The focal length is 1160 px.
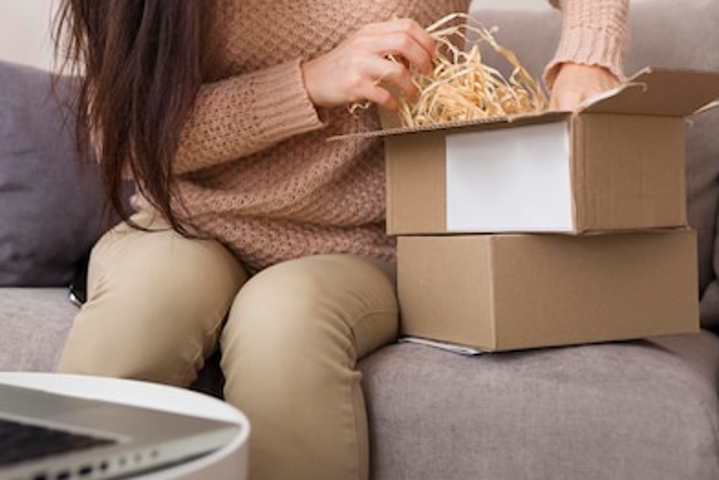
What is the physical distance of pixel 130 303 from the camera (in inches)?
44.8

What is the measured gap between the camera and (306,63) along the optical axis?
4.17 feet

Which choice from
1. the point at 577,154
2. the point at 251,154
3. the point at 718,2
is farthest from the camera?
the point at 718,2

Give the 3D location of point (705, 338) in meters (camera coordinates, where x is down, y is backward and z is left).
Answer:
(0.12, -1.47, -0.43)

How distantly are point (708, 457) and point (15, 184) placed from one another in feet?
3.49

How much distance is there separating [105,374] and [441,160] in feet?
1.30

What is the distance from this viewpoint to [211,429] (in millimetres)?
668

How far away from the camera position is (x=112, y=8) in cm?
128

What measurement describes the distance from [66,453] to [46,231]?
113cm

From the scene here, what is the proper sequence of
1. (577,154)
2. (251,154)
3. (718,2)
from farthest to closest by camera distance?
(718,2) > (251,154) > (577,154)

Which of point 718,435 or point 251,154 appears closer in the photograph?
point 718,435

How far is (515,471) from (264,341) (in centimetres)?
26

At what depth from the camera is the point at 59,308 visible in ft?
4.73

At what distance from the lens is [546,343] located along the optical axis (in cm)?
114

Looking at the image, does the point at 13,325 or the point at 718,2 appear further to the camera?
the point at 718,2

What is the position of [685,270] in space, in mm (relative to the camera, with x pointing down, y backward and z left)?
(31, -1207, -336)

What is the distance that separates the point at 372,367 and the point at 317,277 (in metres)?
0.10

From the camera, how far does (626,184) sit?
1.11m

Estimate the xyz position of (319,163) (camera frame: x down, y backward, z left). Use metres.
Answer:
(-0.09, -1.33, 0.05)

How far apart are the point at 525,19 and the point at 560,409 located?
0.81m

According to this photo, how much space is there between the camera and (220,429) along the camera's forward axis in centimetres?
67

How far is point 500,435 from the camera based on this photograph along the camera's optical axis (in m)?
1.09

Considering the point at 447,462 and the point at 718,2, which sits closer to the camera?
the point at 447,462
